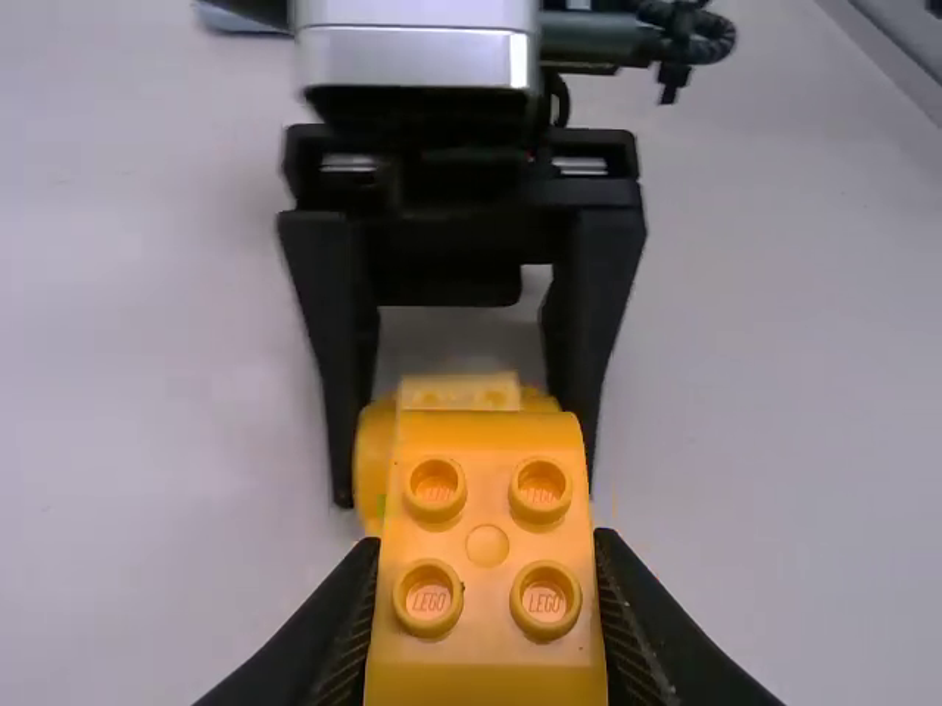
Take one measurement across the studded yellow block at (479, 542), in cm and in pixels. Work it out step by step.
Physical span ≈ 3.1 cm
Endpoints: (382, 547), (590, 538)
Apparent span = √((590 − 382)² + (547 − 538)²) = 208 px
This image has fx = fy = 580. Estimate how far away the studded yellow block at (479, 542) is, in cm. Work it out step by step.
Distance = focal length × physical span ÷ apparent span = 580 × 3.1 ÷ 208 = 8.6 cm
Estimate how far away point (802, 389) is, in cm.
21.0
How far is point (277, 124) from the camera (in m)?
0.327
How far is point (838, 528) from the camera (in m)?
0.174
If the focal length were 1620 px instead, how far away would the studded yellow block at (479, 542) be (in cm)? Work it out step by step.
Distance = focal length × physical span ÷ apparent span = 1620 × 3.1 ÷ 208 = 24.1 cm
